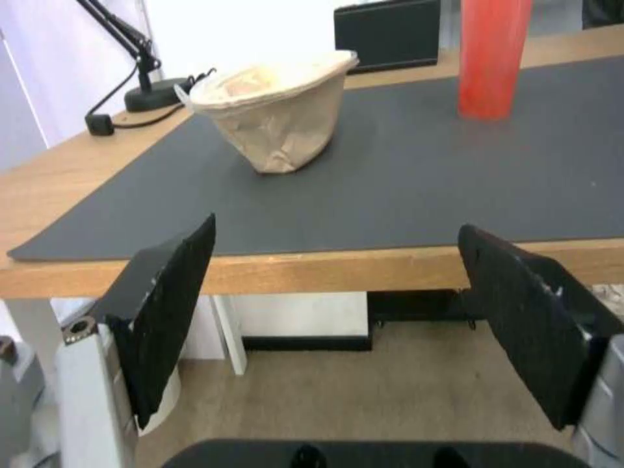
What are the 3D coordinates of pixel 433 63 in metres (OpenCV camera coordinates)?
(0.227, -0.243, 0.588)

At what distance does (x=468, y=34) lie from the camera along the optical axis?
0.324 metres

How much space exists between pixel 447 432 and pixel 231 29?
1.020m

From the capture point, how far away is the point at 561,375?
7.6cm

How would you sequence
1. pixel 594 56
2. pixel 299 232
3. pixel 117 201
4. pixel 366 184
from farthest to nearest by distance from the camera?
1. pixel 594 56
2. pixel 117 201
3. pixel 366 184
4. pixel 299 232

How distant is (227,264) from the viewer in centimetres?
22.4

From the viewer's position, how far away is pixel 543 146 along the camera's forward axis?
0.278m

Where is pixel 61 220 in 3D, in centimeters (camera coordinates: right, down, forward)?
(-24.0, -1.2, 30.1)

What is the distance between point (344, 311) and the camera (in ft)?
3.700

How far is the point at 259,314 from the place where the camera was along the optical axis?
118.6 cm

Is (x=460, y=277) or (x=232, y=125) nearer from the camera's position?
(x=460, y=277)

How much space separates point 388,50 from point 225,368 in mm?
984

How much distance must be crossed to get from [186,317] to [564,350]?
0.106 metres

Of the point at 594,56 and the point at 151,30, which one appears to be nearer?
the point at 594,56

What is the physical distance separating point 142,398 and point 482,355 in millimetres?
1202

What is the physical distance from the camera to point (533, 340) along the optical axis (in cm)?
8.5

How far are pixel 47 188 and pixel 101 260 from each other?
216mm

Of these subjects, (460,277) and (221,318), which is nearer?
(460,277)

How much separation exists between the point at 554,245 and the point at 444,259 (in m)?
0.063

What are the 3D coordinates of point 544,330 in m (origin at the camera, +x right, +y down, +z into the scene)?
(0.060, 0.018, 0.081)

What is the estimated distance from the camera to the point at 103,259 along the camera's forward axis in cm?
24.4

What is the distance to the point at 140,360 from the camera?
7.8cm

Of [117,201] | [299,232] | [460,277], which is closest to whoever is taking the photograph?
[460,277]
